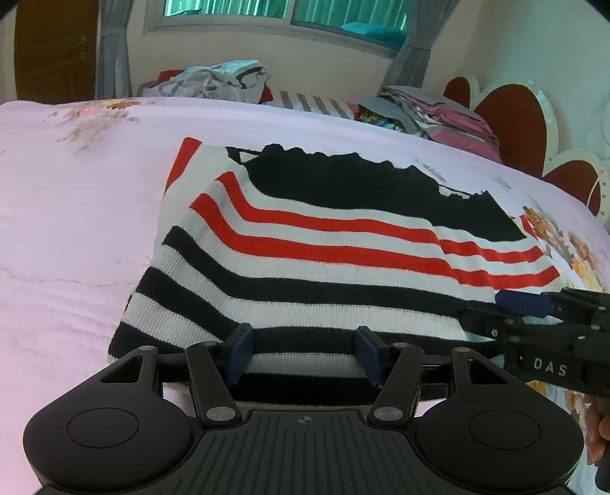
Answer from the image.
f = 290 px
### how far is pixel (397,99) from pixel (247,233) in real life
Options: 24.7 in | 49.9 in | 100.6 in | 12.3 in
49.9 in

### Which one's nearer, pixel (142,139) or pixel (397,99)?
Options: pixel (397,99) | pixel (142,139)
pixel (142,139)

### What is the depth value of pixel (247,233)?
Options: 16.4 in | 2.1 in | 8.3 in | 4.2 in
8.3 in

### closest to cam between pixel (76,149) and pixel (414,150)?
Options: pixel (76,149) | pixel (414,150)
pixel (76,149)

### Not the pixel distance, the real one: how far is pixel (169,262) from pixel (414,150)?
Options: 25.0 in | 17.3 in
17.3 in

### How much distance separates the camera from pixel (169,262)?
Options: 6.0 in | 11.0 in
6.0 in

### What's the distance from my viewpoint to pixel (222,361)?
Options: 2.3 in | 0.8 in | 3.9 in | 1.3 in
3.9 in

